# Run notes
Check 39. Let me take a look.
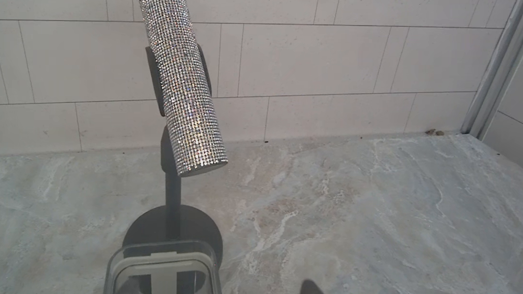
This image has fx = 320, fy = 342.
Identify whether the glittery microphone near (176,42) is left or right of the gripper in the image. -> left
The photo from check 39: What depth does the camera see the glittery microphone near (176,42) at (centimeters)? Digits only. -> 24.3
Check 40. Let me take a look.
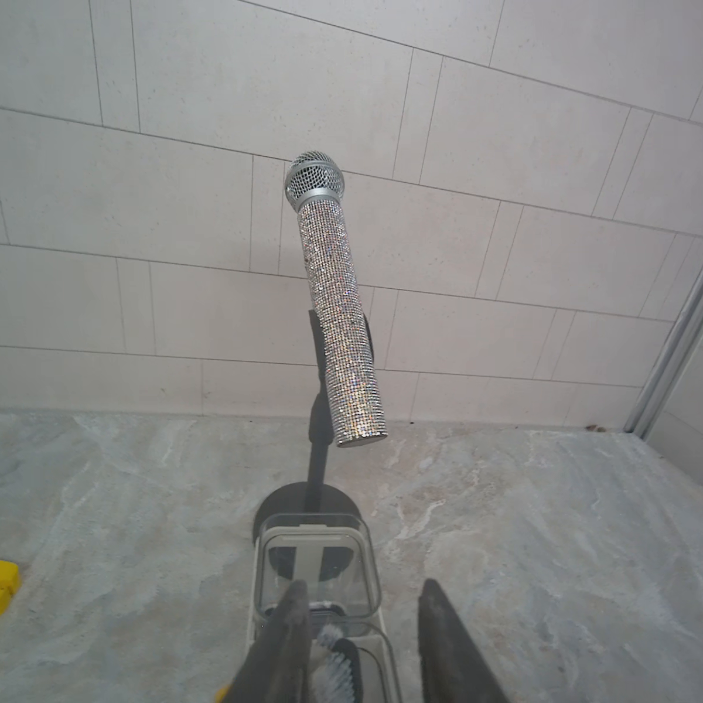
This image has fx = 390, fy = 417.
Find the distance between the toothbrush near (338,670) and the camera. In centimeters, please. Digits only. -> 12.8
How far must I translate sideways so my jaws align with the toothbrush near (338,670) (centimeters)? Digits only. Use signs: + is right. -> -0.9
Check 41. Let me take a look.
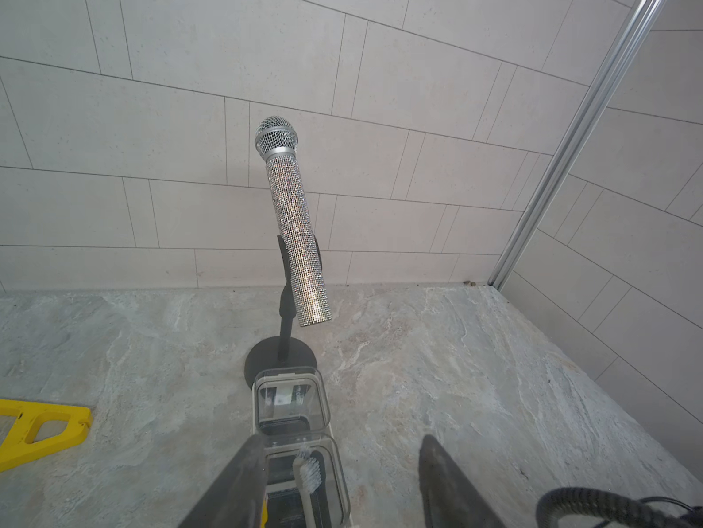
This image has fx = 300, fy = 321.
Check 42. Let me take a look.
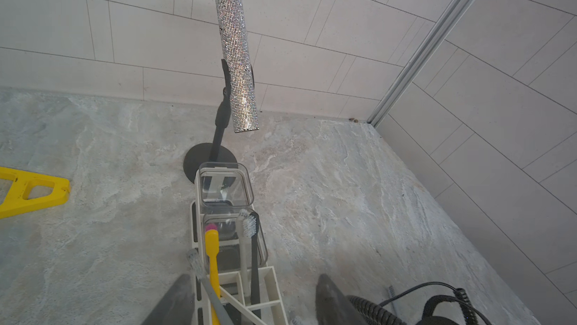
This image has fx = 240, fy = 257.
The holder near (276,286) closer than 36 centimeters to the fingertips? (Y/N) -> Y.
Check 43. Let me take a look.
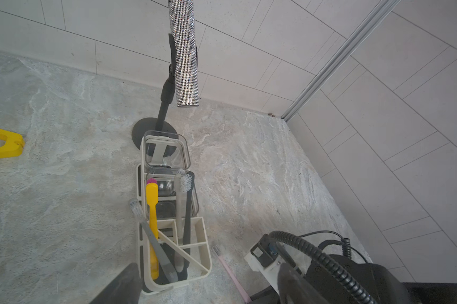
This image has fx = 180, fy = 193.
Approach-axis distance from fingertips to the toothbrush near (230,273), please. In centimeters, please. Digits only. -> 15.6
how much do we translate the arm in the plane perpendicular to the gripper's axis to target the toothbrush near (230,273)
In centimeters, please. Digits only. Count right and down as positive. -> 4.2, 23.5
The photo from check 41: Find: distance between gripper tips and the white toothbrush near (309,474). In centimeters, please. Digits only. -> 12.1
